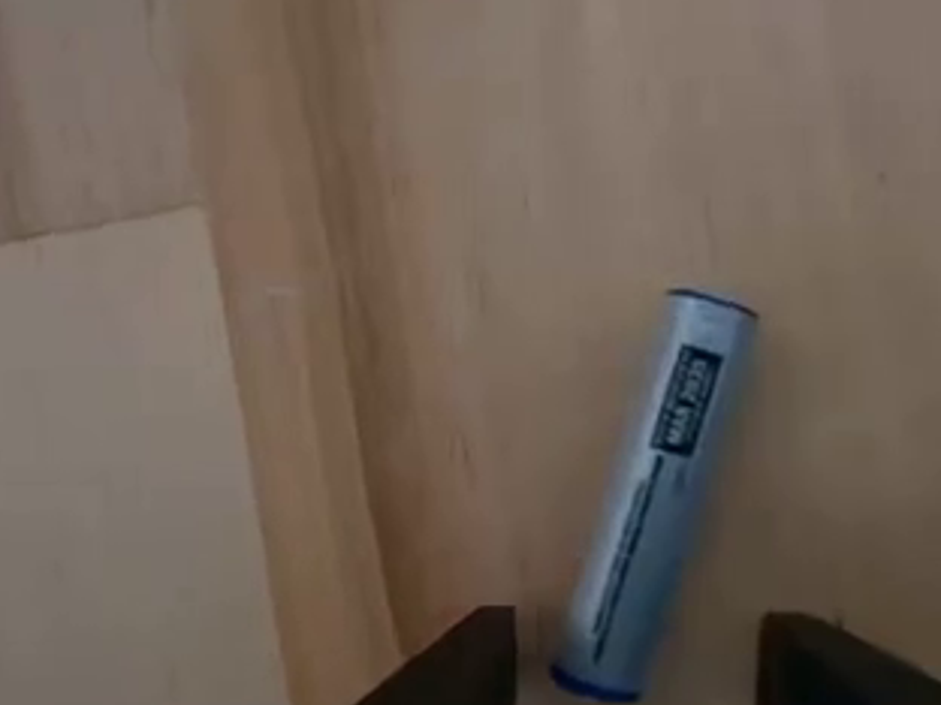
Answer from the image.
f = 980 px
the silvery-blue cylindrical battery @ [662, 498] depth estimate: 98 millimeters
